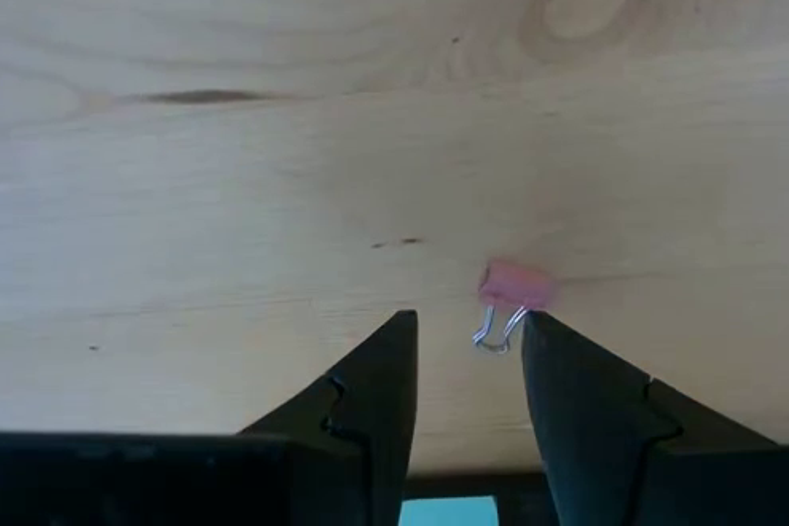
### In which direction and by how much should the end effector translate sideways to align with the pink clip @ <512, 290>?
My estimate is 10 mm right.

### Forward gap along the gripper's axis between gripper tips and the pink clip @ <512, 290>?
The pink clip @ <512, 290>: 13 mm.

